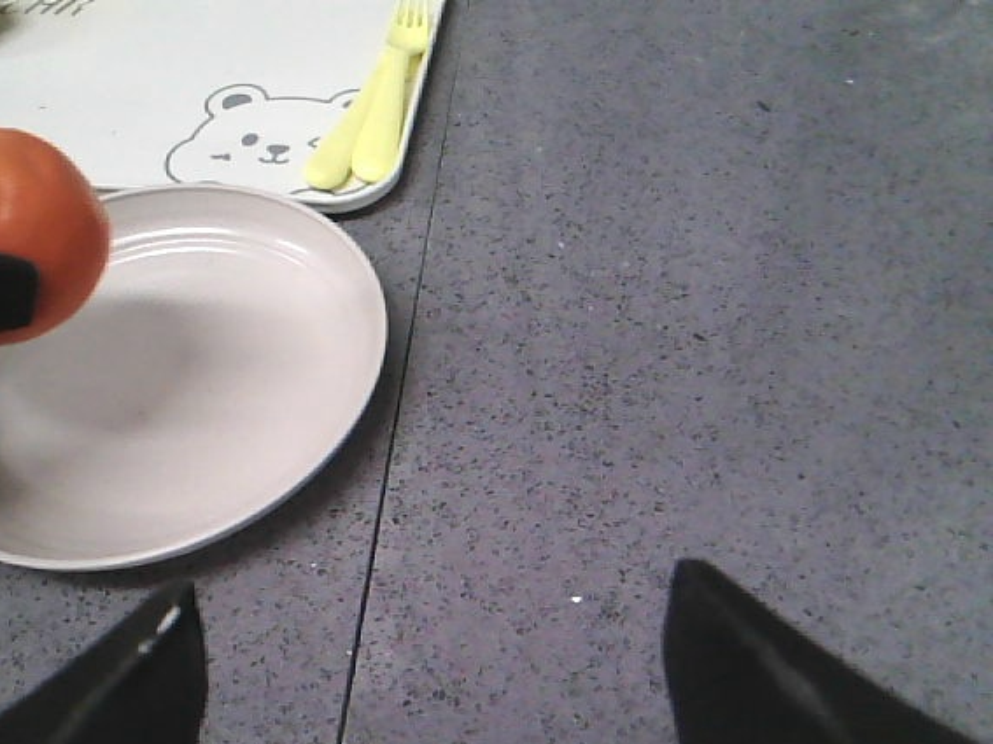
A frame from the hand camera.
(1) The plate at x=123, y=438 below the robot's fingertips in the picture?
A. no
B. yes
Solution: A
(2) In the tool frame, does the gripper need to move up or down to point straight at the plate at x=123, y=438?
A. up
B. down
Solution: B
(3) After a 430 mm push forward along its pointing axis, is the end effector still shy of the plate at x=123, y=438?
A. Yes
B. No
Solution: B
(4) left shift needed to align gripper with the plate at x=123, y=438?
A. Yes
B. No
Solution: A
